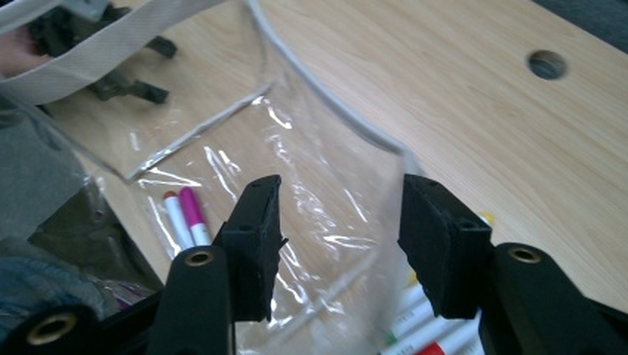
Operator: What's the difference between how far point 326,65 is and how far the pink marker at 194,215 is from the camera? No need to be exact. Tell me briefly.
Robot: Taking the pink marker at 194,215 as the reference, point 326,65 is farther away by 9 centimetres.
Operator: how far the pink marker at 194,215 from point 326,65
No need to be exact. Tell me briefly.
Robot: Straight-line distance, the pink marker at 194,215 to point 326,65: 25 centimetres.
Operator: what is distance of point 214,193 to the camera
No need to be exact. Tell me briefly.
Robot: The estimated depth of point 214,193 from the camera is 36 centimetres.
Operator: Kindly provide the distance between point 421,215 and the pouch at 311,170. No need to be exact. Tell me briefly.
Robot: From point 421,215 to the pouch at 311,170 it is 28 centimetres.
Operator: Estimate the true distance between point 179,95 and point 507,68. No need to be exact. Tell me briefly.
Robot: Taking depth into account, point 179,95 and point 507,68 are 42 centimetres apart.
